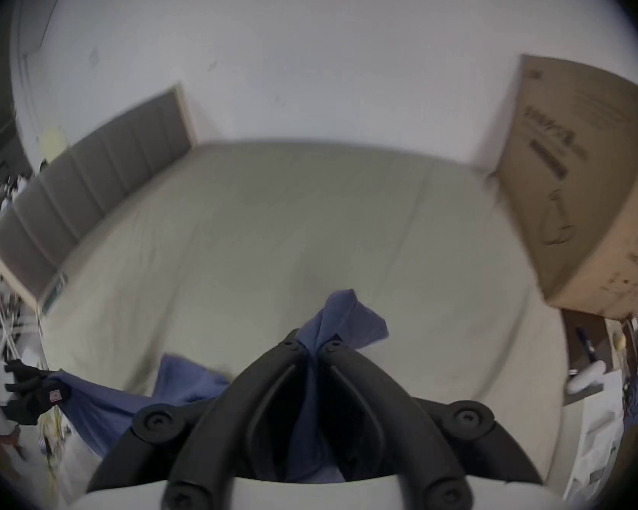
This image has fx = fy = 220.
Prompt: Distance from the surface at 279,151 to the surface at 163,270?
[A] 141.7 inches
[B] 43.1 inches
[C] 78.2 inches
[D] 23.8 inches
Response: D

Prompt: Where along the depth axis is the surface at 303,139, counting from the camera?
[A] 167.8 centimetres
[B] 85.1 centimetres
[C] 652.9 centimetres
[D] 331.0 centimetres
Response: B

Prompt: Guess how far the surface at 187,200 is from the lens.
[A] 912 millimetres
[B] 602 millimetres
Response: B

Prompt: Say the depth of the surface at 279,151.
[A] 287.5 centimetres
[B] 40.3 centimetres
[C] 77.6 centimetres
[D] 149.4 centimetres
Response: C

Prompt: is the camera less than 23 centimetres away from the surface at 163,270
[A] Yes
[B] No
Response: B

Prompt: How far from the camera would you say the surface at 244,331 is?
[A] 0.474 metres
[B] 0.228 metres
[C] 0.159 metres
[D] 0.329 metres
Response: D

